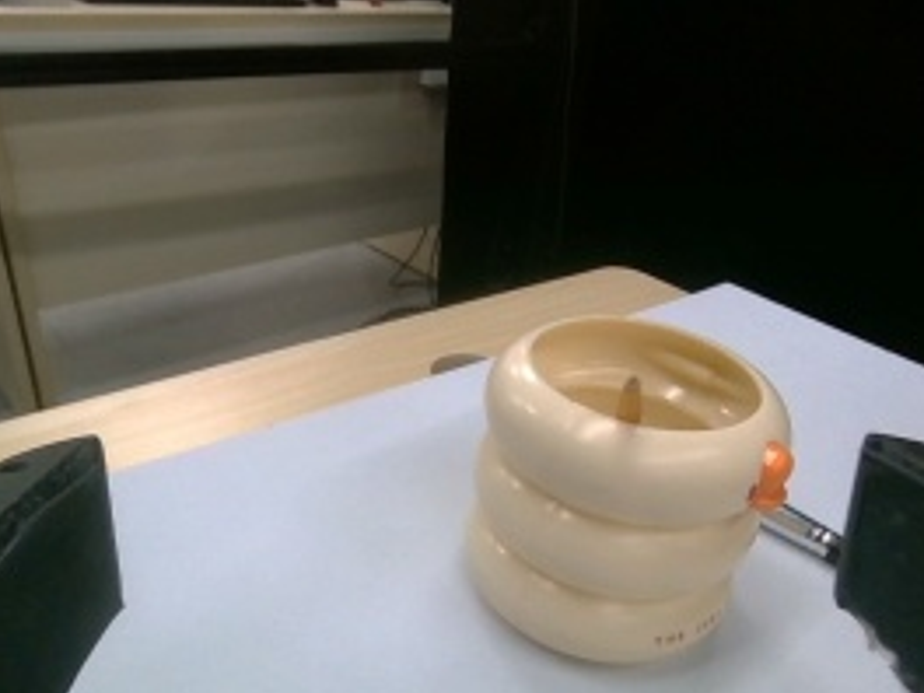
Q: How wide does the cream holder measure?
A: 0.094 m.
